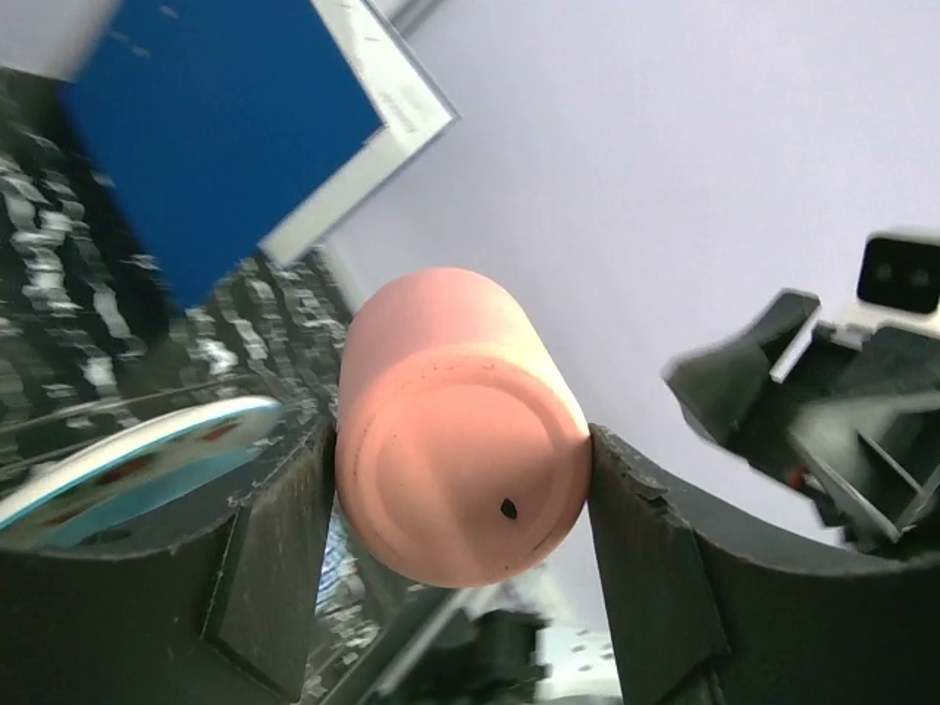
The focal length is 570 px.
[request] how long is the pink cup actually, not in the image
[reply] approximately 9.0 centimetres
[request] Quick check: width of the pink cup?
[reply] approximately 5.7 centimetres
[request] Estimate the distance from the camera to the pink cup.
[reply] approximately 12.7 centimetres
